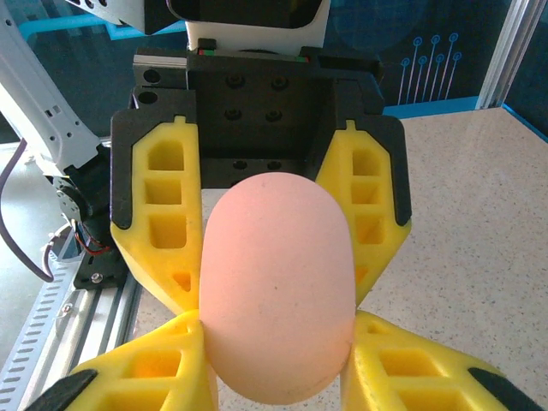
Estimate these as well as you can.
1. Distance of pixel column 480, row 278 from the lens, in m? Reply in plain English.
Pixel column 480, row 278 is at a depth of 0.419 meters.
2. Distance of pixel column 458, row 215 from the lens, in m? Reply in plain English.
Pixel column 458, row 215 is at a depth of 0.499 meters.
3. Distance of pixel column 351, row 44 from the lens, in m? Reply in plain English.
Pixel column 351, row 44 is at a depth of 0.672 meters.
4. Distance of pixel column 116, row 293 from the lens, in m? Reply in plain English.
Pixel column 116, row 293 is at a depth of 0.447 meters.
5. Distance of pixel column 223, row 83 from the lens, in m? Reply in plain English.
Pixel column 223, row 83 is at a depth of 0.125 meters.
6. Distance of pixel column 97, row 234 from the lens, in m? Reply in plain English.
Pixel column 97, row 234 is at a depth of 0.462 meters.
